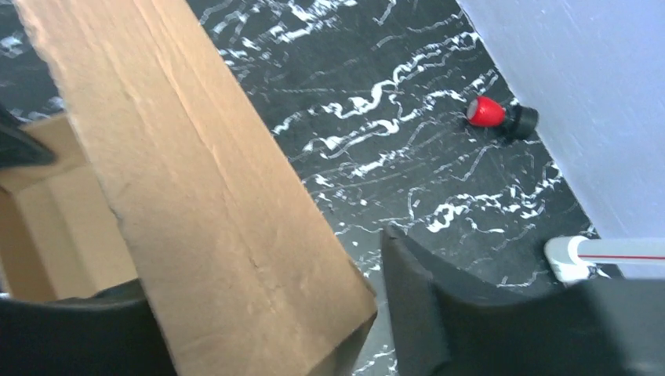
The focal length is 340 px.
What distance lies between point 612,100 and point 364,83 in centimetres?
26.9

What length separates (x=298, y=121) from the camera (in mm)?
405

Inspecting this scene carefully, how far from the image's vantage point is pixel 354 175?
40.3 centimetres

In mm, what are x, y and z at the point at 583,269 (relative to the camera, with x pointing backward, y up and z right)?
(-388, -90, 288)

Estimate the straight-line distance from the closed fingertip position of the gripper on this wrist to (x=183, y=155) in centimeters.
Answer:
7.3

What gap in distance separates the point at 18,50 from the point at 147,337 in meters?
0.48

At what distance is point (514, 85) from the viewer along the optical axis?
0.45 m

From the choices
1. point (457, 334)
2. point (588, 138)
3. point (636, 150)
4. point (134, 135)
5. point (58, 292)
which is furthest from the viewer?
point (588, 138)

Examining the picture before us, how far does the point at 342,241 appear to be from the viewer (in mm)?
389

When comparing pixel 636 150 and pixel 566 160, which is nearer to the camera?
pixel 636 150

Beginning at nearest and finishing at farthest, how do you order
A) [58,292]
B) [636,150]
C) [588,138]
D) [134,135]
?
[134,135]
[58,292]
[636,150]
[588,138]

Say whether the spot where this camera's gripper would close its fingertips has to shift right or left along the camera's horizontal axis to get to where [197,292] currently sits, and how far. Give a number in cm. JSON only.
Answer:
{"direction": "left", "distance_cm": 2.1}

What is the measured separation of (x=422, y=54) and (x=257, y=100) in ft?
0.73

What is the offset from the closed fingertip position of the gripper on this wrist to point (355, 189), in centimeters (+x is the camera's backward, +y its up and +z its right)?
(-25.1, 1.9, 3.4)

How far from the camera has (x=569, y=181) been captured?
1.452ft

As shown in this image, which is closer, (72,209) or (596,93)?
(72,209)

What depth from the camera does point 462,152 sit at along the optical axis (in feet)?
1.41

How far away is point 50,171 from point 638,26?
571 millimetres

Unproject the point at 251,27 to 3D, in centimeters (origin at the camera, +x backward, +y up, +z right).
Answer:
(-41.6, 20.1, -10.1)

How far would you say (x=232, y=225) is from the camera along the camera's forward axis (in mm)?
83

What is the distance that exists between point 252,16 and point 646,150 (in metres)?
0.47

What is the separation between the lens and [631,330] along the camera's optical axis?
0.101 feet

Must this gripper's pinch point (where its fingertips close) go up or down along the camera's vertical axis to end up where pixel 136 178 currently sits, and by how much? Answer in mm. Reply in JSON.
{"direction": "up", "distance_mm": 21}

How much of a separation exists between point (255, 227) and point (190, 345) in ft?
0.10

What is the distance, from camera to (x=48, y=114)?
36.5 cm

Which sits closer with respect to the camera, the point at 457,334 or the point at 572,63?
the point at 457,334

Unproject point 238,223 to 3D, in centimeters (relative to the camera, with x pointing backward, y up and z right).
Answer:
(-8.5, -0.8, -2.3)
